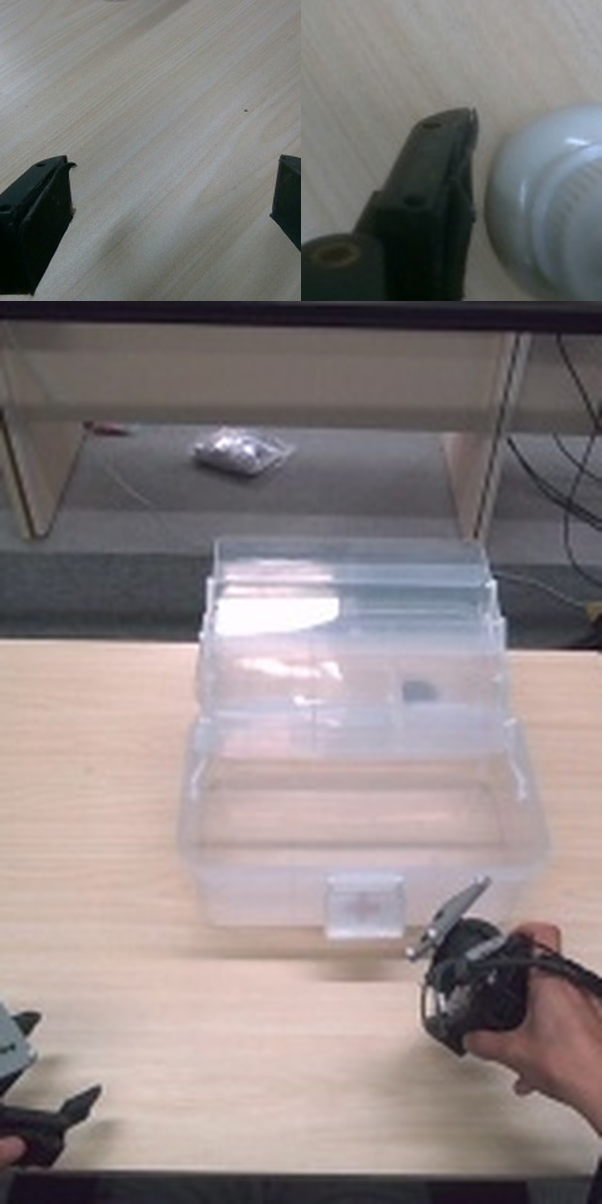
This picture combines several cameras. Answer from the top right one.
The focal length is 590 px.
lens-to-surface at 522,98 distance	12.9cm.
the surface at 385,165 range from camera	13.2cm.
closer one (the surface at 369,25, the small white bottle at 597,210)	The small white bottle at 597,210.
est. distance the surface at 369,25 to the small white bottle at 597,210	7.6cm.
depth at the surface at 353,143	13.2cm.
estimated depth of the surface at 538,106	12.9cm.
